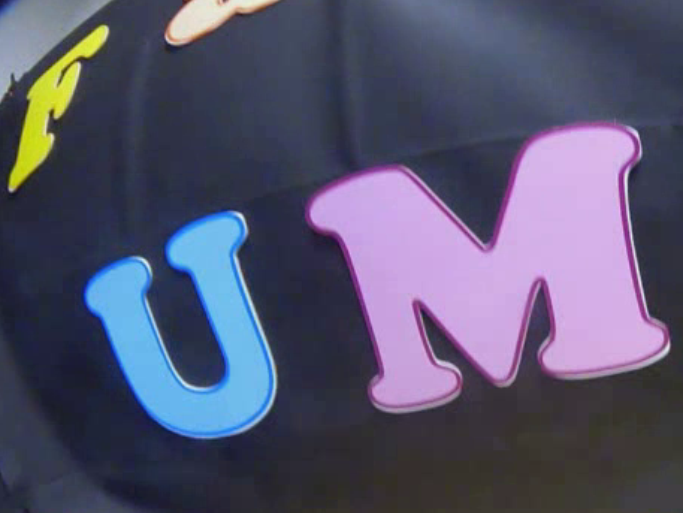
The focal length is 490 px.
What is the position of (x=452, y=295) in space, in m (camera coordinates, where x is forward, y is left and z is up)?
(0.500, -0.118, -0.047)

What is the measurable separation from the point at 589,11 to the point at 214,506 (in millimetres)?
989

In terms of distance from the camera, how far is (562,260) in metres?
0.457

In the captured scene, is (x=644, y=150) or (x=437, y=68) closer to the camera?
(x=644, y=150)

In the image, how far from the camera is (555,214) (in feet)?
1.491

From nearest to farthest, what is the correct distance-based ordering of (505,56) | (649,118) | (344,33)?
(649,118)
(505,56)
(344,33)

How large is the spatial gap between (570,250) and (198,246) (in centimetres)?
44.6

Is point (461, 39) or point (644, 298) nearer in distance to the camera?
point (644, 298)

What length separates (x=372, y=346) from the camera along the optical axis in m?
0.546

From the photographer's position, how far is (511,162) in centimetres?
46.9

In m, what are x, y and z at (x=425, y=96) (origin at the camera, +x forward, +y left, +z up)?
(0.498, -0.073, 0.199)

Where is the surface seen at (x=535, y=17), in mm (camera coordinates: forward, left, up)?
(455, -174, 320)

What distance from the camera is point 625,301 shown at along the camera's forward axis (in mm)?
438

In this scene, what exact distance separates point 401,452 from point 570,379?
0.247 meters

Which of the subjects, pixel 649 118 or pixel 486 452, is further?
pixel 486 452

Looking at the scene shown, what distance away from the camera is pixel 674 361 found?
437 millimetres

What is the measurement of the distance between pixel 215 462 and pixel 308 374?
11.05 inches

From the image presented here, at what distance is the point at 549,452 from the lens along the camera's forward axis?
505mm

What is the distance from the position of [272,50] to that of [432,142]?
0.268 meters

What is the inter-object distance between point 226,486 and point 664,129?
2.762 feet

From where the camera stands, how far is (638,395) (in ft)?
1.501

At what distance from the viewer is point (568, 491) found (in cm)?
50.8

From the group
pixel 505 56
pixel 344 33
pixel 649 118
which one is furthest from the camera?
pixel 344 33
